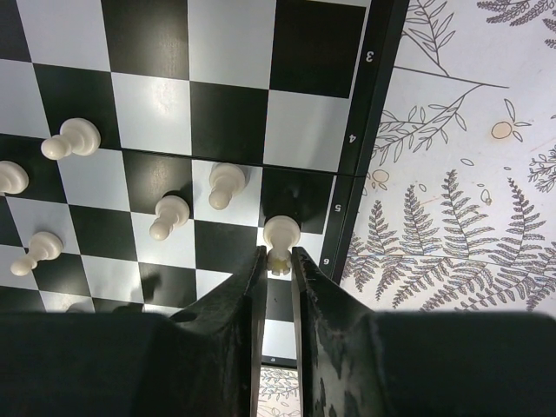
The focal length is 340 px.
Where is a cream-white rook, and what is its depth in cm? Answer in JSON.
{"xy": [14, 178], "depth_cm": 15.4}
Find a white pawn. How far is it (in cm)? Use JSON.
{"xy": [78, 138], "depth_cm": 13.9}
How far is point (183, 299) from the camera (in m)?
0.195
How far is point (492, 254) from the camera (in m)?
0.185
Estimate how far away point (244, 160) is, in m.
0.150
